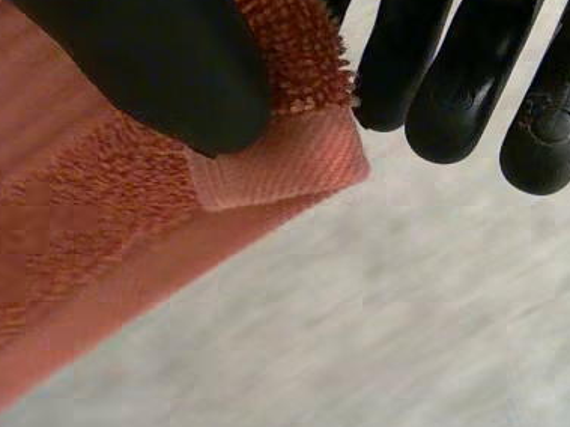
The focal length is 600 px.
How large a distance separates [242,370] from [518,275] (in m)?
0.30

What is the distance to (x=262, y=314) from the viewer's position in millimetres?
567

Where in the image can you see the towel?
(17, 257)

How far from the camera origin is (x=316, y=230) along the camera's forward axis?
57.9 cm

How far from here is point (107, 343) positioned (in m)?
0.54

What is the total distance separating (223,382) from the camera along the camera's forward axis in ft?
1.83

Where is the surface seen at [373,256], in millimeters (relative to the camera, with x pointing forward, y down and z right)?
(591, 42, 89)

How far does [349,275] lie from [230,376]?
0.474 feet

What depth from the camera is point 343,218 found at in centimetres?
58.5

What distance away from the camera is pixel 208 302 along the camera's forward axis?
0.56 metres

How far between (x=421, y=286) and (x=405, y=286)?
0.02m

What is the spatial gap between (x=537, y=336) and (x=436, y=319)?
0.12 metres

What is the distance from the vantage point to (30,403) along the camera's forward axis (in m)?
0.53

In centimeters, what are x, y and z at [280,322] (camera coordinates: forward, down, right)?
(57.1, 10.2, -0.3)

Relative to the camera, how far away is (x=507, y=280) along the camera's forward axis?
0.62 metres
